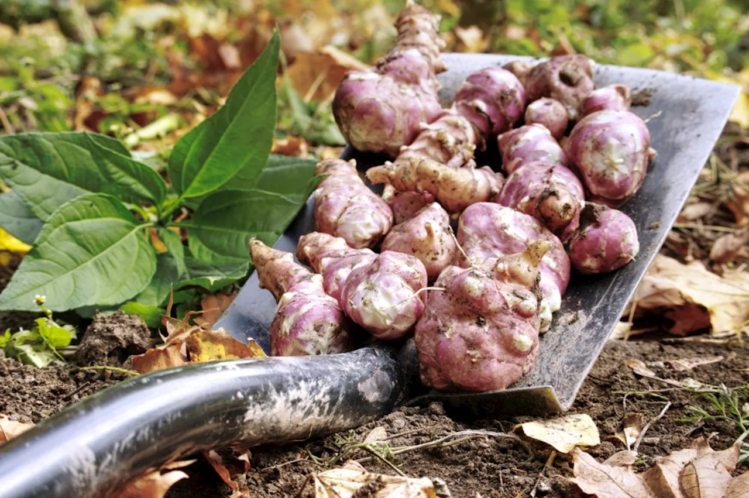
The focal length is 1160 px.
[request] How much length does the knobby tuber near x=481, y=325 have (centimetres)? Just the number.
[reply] 8.6
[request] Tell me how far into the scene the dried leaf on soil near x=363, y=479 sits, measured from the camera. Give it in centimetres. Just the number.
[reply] 50.1
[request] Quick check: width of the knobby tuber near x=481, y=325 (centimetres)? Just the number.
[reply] 6.0
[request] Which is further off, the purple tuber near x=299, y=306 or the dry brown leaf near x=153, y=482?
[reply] purple tuber
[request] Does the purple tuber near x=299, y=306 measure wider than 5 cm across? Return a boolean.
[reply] False
